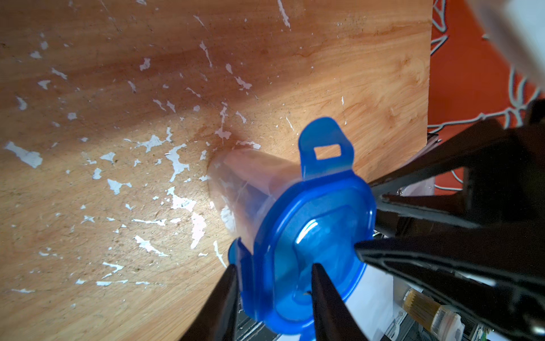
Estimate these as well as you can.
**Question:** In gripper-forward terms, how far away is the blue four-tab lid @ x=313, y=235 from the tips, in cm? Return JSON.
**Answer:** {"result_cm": 1.3}

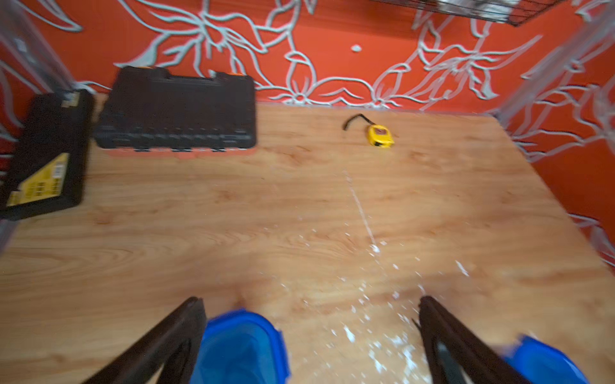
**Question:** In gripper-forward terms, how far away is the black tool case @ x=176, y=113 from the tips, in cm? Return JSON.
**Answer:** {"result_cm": 35.8}

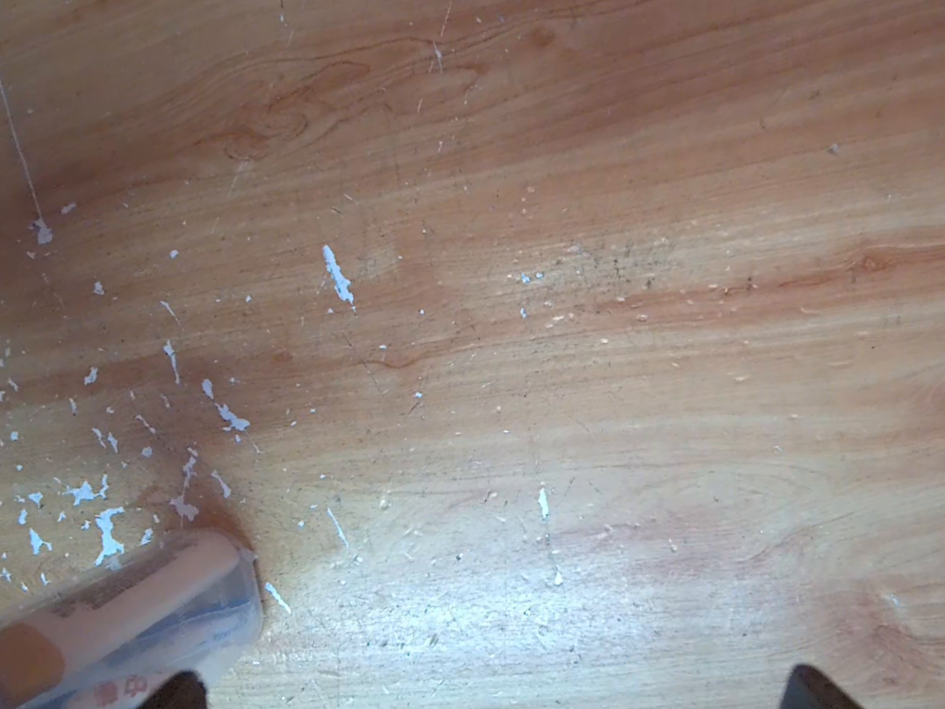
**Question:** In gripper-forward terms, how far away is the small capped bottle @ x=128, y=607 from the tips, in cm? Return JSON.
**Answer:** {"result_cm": 10.8}

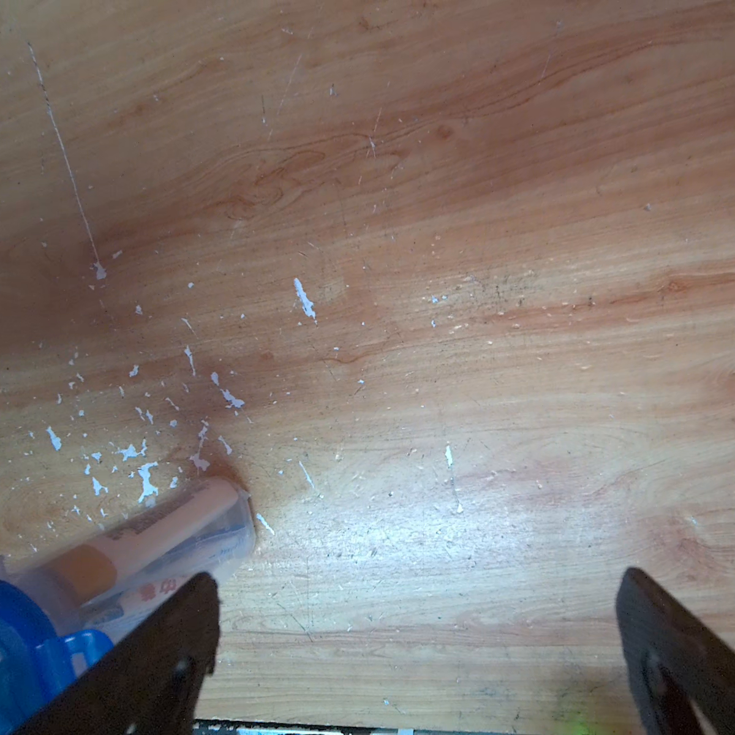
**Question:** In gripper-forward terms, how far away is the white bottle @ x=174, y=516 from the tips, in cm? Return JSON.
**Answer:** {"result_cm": 12.2}

